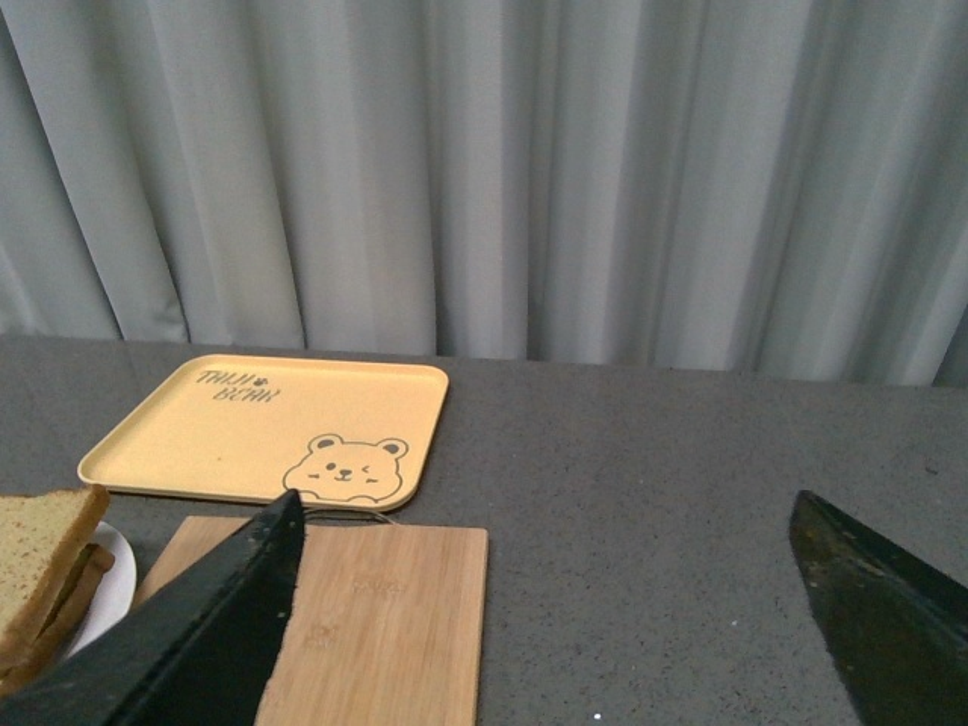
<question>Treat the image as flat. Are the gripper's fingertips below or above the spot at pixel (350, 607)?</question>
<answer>above</answer>
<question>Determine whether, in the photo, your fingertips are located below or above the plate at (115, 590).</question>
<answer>above</answer>
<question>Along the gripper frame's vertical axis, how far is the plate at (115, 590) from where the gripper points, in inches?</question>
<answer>10 inches down</answer>
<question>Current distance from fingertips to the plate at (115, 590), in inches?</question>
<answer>16 inches</answer>
